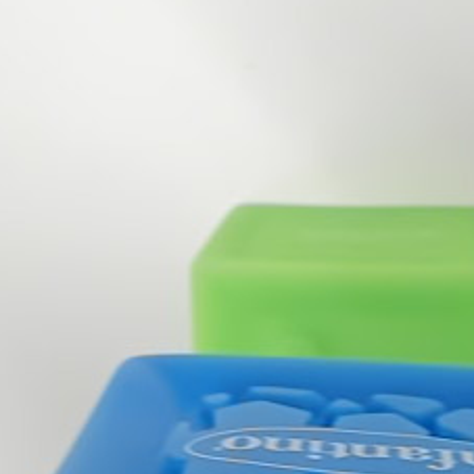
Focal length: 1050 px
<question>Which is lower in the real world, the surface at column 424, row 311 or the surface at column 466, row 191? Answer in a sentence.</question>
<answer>The one that's lower is the surface at column 466, row 191.</answer>
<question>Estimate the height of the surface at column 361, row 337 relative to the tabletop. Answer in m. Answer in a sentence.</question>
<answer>Measured up from the tabletop, the surface at column 361, row 337 is at 0.050 m.</answer>
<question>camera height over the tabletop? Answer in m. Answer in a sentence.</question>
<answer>The camera is 0.208 m above the tabletop.</answer>
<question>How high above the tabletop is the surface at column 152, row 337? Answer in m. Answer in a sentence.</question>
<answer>Relative to the tabletop, the height of the surface at column 152, row 337 is 0.000 m.</answer>
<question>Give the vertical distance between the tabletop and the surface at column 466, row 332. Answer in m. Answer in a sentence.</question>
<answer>Relative to the tabletop, the height of the surface at column 466, row 332 is 0.049 m.</answer>
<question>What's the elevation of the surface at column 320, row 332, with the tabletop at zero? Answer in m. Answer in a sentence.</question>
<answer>Measured up from the tabletop, the surface at column 320, row 332 is at 0.050 m.</answer>
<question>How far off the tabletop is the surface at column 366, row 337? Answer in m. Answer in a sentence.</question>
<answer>Measured up from the tabletop, the surface at column 366, row 337 is at 0.050 m.</answer>
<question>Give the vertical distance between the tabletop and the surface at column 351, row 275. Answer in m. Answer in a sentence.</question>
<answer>Relative to the tabletop, the height of the surface at column 351, row 275 is 0.050 m.</answer>
